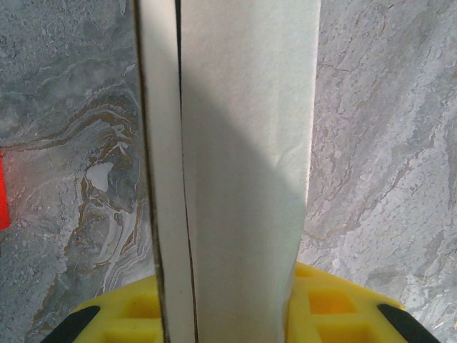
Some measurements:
Q1. Estimate how far from the lens the small red block is.
A1. about 203 mm

Q2. Before grasping the small red block, does the gripper need to go left?
A2. yes

